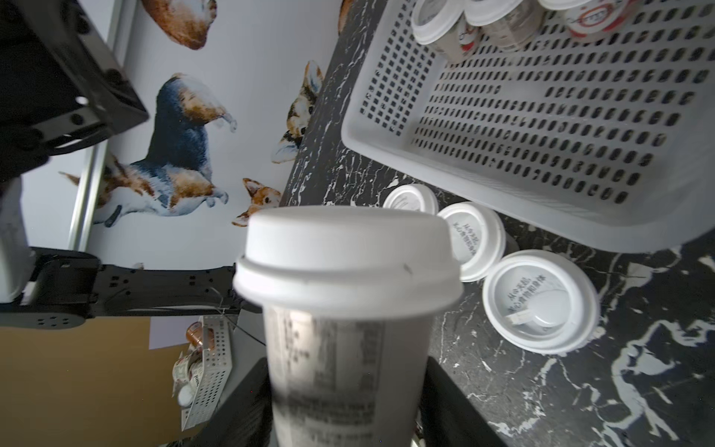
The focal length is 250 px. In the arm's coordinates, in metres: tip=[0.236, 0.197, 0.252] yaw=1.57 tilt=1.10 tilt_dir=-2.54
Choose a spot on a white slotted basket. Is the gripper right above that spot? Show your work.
White slotted basket: pixel (564, 132)
Going straight down, the gripper lands at: (529, 344)
Error right in the picture ~ 0.073 m
Error up in the picture ~ 0.186 m
Picture right, in the arm's axes = (cos(yaw), sin(yaw)) = (cos(1.57), sin(1.57)) = (0.001, 1.000)
Picture up, in the arm's axes = (-sin(yaw), cos(yaw)) = (-1.000, 0.001)
Move = error right * picture right + error up * picture up = 0.073 * (0.001, 1.000) + 0.186 * (-1.000, 0.001) = (-0.186, 0.073) m
New position = tip + move = (0.236, 0.197) + (-0.186, 0.073) = (0.050, 0.270) m
Distance to move = sqrt((-0.186)**2 + 0.073**2) = 0.200 m
Lined up (within 0.02 m)? 0.200 >= 0.02, so no
